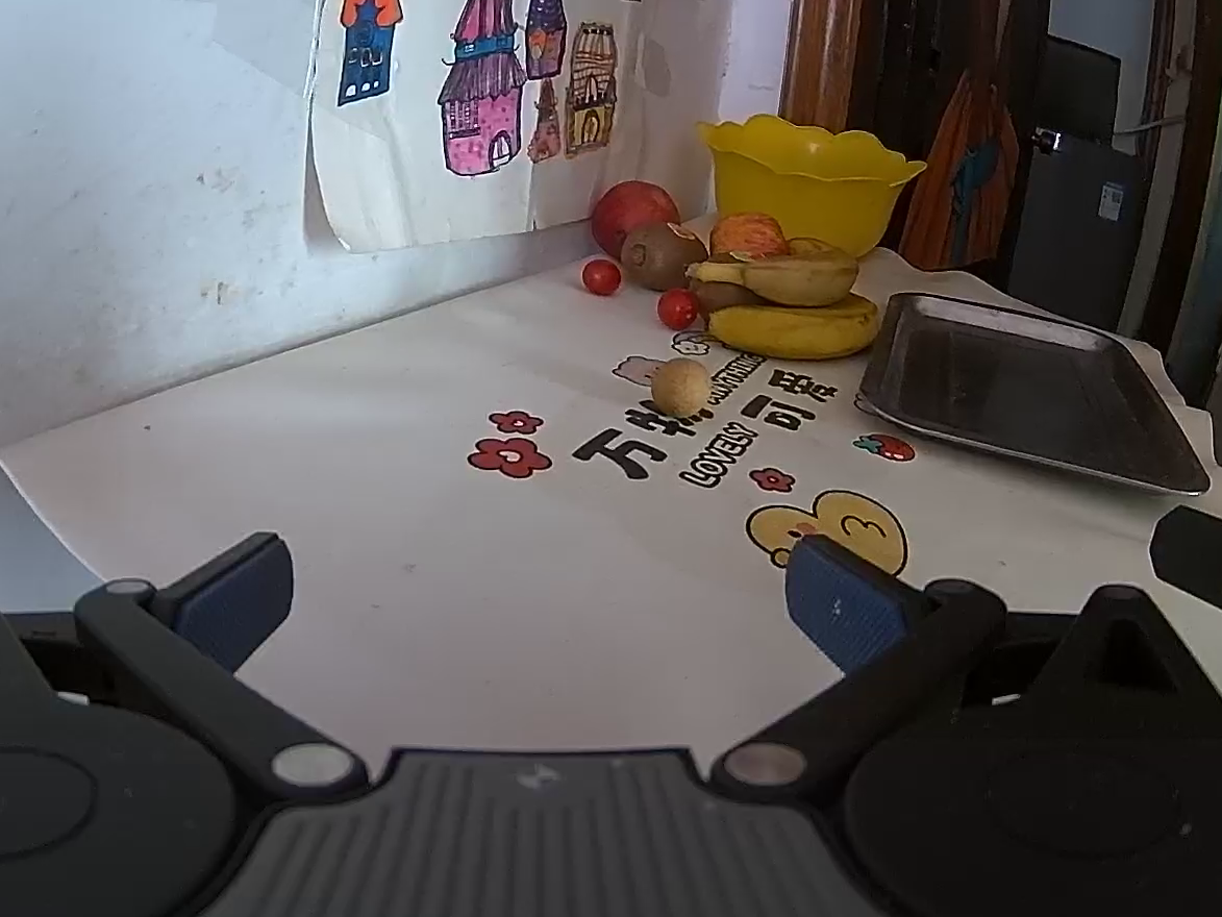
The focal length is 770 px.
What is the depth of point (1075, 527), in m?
0.275
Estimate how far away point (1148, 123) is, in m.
1.865
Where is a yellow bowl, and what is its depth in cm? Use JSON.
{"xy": [831, 187], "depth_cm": 61.0}
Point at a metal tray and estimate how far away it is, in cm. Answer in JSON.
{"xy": [1040, 389], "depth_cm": 42.7}
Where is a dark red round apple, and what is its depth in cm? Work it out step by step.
Position in the image: (628, 205)
Edge pixels: (592, 235), (666, 192)
Span in the image = sqrt((666 - 592)^2 + (235 - 192)^2) = 86 px
Actual span: about 7.0 cm
Distance = focal length * actual span / span in the image = 770 * 7.0 / 86 = 62.7 cm
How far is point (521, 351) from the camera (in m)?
0.406
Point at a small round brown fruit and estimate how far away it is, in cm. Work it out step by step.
Position in the image: (657, 253)
Edge pixels: (648, 288), (674, 226)
Span in the image = sqrt((674 - 648)^2 + (288 - 226)^2) = 67 px
Actual span: about 4.8 cm
Distance = focal length * actual span / span in the image = 770 * 4.8 / 67 = 55.2 cm
